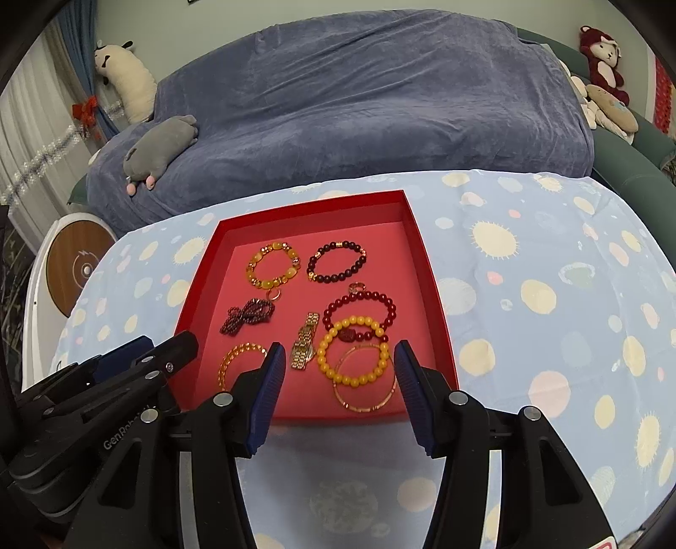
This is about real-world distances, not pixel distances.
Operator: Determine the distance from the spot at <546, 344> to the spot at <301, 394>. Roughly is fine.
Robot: Around 24cm, point to point.
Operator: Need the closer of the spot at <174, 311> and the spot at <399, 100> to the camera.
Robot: The spot at <174, 311> is closest.
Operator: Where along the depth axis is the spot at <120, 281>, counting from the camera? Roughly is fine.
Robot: About 38cm.
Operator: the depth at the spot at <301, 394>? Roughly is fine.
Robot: Roughly 21cm from the viewpoint.
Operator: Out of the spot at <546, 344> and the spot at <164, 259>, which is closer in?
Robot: The spot at <546, 344> is in front.
